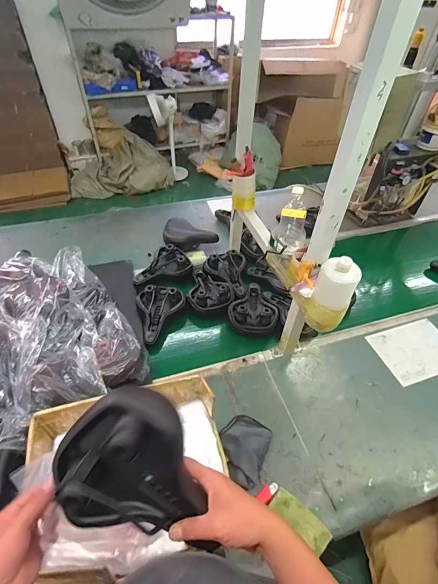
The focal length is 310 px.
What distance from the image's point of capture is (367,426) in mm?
929

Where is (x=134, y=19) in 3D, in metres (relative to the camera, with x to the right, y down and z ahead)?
(-0.210, -0.678, 0.778)

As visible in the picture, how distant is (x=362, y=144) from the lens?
0.581 m

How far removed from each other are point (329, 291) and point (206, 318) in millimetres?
584

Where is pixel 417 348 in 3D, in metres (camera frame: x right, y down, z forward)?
(0.710, 0.200, 1.120)

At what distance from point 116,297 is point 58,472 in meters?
0.881

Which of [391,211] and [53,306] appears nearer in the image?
[53,306]

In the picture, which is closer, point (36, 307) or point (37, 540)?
point (37, 540)

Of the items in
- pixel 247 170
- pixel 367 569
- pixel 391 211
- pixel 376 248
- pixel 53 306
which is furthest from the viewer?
pixel 376 248

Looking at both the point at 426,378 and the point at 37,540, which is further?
the point at 426,378

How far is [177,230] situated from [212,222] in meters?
0.269

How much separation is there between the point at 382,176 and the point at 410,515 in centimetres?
137.1

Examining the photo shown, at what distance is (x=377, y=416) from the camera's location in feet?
3.122

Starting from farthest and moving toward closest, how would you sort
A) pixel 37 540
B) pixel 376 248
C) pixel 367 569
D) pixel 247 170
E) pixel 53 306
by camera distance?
pixel 376 248, pixel 367 569, pixel 247 170, pixel 53 306, pixel 37 540

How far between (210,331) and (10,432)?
68.9cm

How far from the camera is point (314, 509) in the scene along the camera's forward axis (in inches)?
31.07

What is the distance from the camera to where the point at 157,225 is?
152.6 centimetres

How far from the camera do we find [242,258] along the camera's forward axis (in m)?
1.324

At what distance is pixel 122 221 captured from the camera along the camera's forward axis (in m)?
1.531

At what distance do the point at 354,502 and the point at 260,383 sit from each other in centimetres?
38.0

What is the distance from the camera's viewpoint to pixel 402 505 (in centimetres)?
79.4

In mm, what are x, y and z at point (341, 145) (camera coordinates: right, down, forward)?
(235, -283, 603)

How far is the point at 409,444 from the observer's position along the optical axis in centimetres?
89.9
